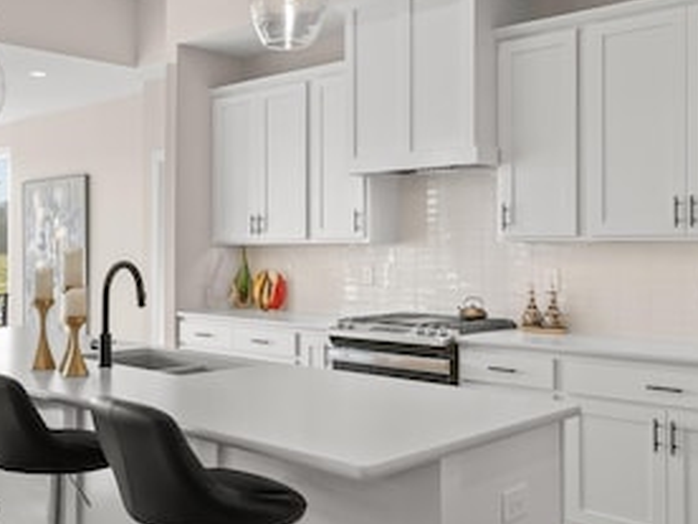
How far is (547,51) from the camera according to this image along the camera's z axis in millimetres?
4190

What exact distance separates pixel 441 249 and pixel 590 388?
1.39 meters

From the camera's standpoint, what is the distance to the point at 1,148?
9.01 metres

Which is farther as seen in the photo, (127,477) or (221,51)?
(221,51)

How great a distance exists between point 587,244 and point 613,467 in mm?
1125

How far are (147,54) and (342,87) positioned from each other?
6.14 ft

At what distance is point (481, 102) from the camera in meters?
4.28

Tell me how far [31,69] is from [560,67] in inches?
155

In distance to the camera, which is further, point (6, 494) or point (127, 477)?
point (6, 494)

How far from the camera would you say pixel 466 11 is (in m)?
4.27

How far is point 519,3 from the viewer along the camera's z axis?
4541mm

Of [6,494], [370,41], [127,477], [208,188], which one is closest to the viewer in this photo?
[127,477]

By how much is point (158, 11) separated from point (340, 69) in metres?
1.79

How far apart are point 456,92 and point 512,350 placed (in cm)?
128

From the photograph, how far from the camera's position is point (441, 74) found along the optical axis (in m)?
4.38

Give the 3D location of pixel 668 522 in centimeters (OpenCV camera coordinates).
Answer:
(124, 102, 362)

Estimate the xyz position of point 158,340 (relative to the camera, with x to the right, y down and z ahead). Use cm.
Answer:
(-158, 64, 703)

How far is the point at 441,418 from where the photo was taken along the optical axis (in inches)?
87.2

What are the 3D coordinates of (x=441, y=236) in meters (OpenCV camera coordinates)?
(0.50, -0.15, 4.95)

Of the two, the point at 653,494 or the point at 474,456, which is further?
the point at 653,494

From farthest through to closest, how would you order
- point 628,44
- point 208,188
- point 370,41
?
1. point 208,188
2. point 370,41
3. point 628,44

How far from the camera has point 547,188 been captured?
4221 millimetres

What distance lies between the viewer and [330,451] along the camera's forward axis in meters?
1.84
